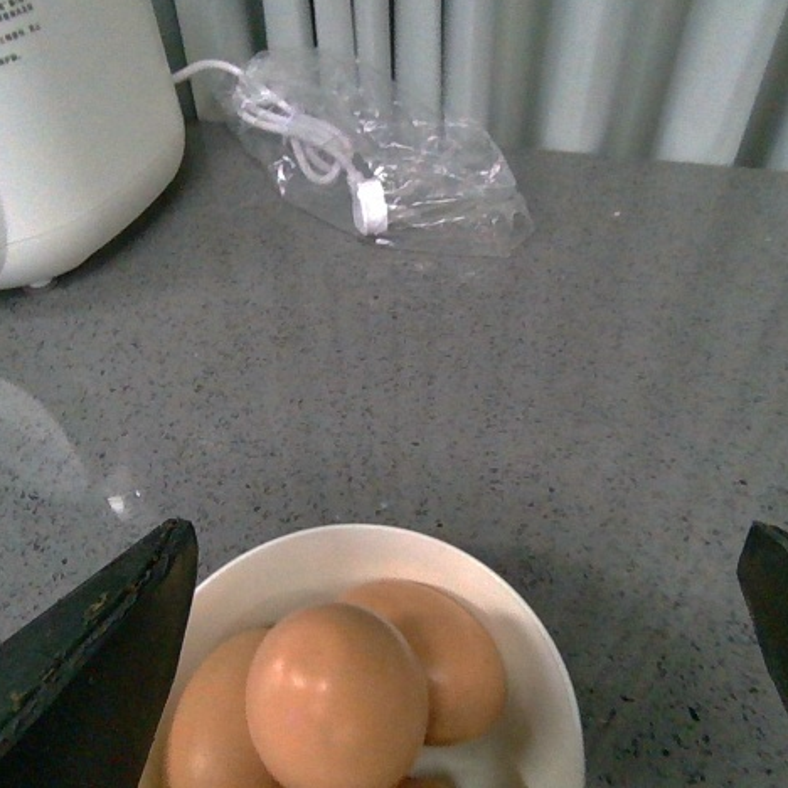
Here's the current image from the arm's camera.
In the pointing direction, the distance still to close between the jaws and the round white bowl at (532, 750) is 3.0cm.
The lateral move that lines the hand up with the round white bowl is 2.7cm right.
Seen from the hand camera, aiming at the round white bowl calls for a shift down.
